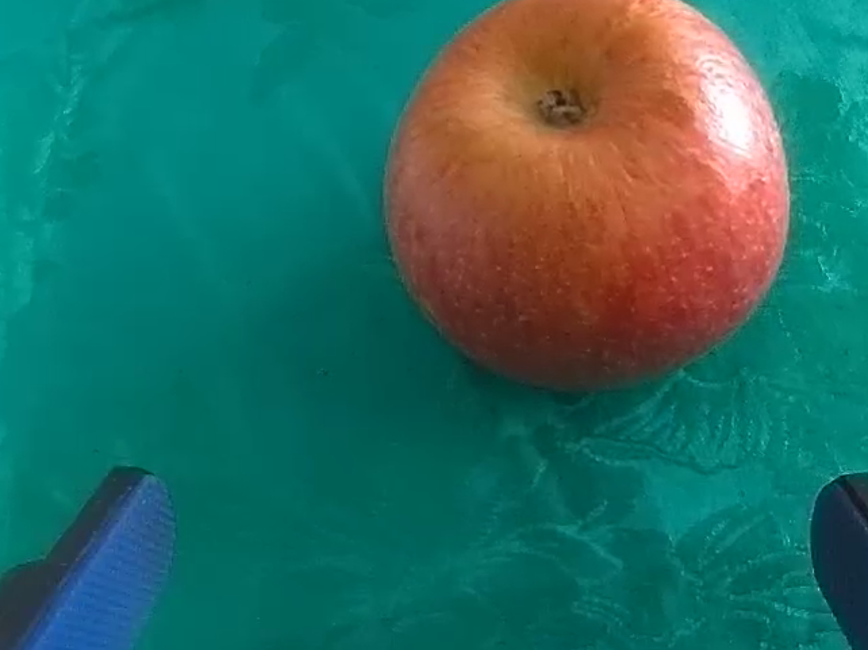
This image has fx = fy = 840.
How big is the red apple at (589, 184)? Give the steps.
Physical size: about 6.1 cm
Endpoints: (415, 301), (753, 76)
Size in the image = sqrt((753 - 415)^2 + (301 - 76)^2) = 406 px
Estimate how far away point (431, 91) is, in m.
0.12
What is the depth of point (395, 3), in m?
0.21
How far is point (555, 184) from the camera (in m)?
0.11
